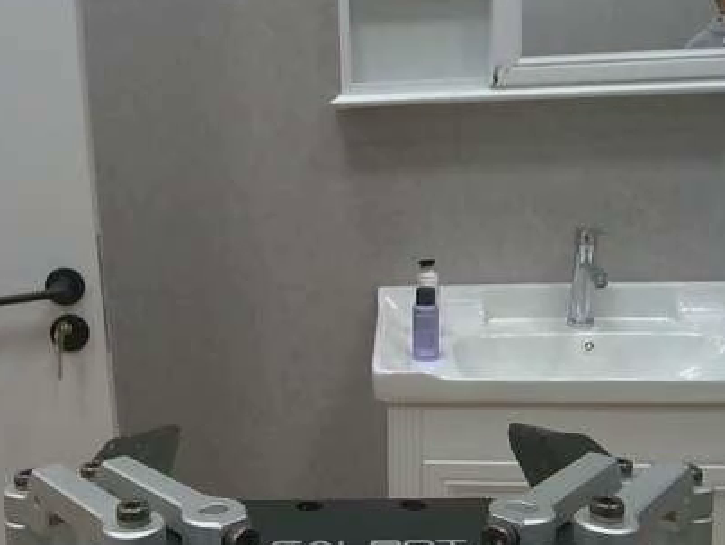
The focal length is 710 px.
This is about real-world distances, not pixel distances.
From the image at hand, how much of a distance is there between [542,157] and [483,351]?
405mm

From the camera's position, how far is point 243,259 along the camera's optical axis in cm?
150.1

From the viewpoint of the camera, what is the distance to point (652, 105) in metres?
1.413

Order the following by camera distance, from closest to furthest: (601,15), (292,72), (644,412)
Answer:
(644,412) → (601,15) → (292,72)

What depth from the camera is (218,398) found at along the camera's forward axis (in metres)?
1.566

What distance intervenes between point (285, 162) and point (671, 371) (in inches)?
33.08

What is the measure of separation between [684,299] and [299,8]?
3.130 feet

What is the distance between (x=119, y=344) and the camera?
1548mm

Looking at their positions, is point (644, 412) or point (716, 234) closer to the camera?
point (644, 412)

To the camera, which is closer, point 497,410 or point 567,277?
point 497,410

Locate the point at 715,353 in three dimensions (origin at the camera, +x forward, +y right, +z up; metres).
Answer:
(1.316, 0.628, -0.145)

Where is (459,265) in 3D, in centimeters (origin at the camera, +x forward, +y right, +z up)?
(148.5, 19.7, 1.5)

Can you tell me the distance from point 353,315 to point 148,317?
45.2 cm

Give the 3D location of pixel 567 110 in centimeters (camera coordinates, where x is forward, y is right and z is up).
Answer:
(141.9, 39.8, 31.6)

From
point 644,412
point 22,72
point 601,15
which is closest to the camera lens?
point 22,72

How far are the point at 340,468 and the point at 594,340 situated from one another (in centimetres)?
61.3

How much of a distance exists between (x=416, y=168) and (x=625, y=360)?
543 mm

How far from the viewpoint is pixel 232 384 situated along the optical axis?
155.8 centimetres

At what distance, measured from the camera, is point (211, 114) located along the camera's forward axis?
1445mm

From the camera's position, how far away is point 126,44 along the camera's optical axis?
1.426 m

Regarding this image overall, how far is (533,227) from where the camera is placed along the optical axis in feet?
4.805

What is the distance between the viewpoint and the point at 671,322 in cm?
142.5
